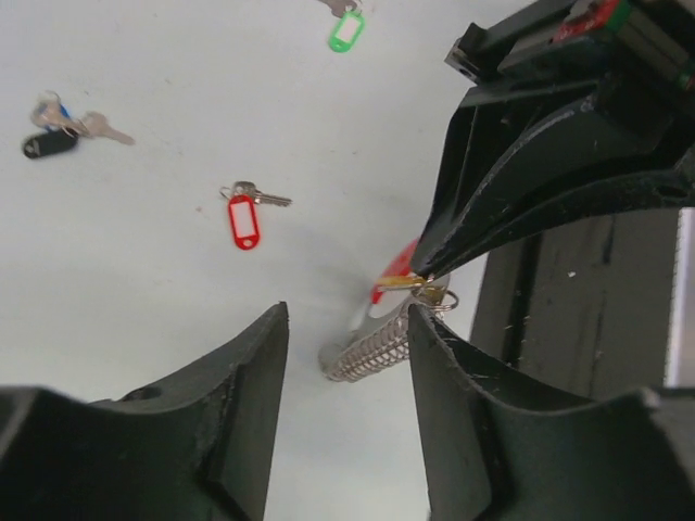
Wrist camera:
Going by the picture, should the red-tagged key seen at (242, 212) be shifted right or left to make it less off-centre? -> Right.
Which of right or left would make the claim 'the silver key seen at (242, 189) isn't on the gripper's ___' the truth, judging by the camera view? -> Right.
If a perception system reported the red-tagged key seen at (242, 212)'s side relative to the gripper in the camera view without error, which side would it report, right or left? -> Left.
